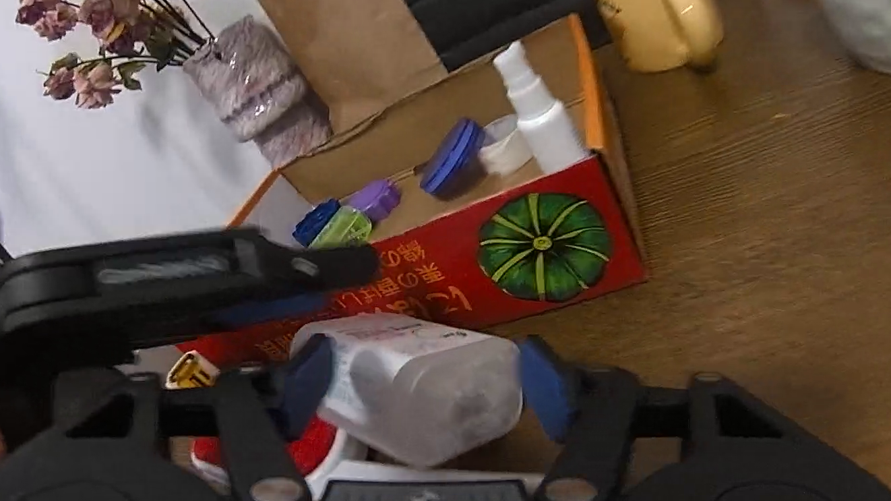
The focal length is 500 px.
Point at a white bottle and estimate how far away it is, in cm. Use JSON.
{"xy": [546, 127], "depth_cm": 26.0}
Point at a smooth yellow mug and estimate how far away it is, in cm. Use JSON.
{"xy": [655, 3], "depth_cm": 31.3}
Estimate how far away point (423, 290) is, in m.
0.241
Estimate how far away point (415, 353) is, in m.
0.146
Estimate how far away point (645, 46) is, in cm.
34.4
